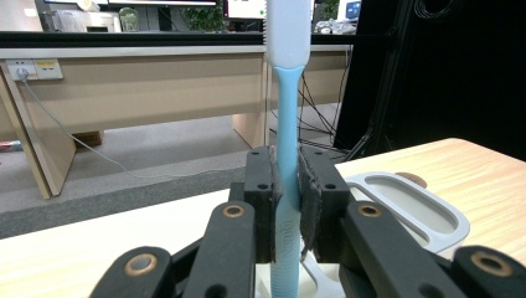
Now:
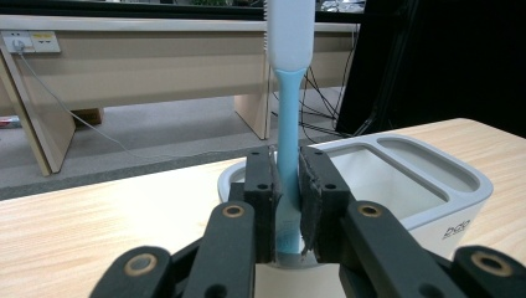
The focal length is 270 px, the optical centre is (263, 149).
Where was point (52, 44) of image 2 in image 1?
[55, 71]
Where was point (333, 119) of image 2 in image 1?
[330, 135]
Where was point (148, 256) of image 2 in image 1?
on the gripper
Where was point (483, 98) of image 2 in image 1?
[475, 113]
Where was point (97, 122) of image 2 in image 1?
[97, 143]
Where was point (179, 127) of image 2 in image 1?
[178, 146]
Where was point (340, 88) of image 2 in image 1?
[336, 104]
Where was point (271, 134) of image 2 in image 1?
hidden
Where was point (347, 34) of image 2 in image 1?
[342, 52]
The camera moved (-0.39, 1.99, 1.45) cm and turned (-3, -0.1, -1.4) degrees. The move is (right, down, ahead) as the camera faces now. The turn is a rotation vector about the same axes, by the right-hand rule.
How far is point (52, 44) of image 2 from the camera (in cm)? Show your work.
In image 1: (55, 71)
Lens distortion: small
Without the rotation = (55, 71) rotated by (3, 0.1, 1.4) degrees = (54, 50)
Shift in y = 50 - 44 = 6 px, too small to triangulate
Estimated depth: about 110.6 cm
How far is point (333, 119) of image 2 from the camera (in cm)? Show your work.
In image 1: (330, 135)
Lens distortion: small
Without the rotation = (330, 135) rotated by (3, 0.1, 1.4) degrees = (331, 122)
Shift in y = 122 - 119 = 3 px, too small to triangulate
Estimated depth: about 195.3 cm
